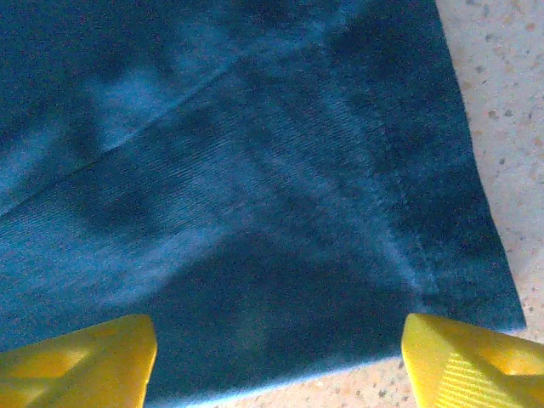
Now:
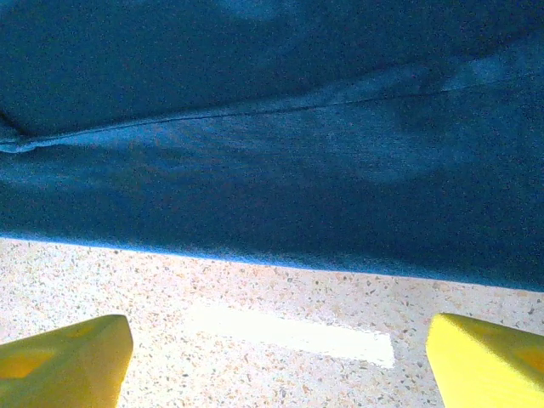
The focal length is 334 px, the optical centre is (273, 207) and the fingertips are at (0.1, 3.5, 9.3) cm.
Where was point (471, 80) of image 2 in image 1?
[134, 119]
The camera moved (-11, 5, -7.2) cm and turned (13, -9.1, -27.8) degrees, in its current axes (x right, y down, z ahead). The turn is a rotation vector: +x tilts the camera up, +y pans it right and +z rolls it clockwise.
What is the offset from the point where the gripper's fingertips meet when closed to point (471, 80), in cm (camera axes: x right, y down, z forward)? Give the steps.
Match in image 1: (134, 119)
Lens distortion: small
With the camera's turn undone = (134, 119) rotated by (-13, 9.1, 27.8) degrees = (230, 159)
Parallax in x = 230 - 471 = -241 px
Pixels from centre = 230 - 273 = -43 px
Depth = (focal length * move right - pixels from centre * move ahead) / parallax = (334 * (-11) - (-43) * (-7.2)) / (-241) = (-3674 - 309.6) / (-241) = -3983.6 / (-241) = 16.5 cm
Right of the camera ~ 9.9 cm
Down from the camera ~ -6.4 cm
Offset = (right, down, depth) - fingertips = (9.9, -6.4, 16.5) - (0.1, 3.5, 9.3) = (9.8, -9.9, 7.2) cm
Is that point where the fingertips would close? no
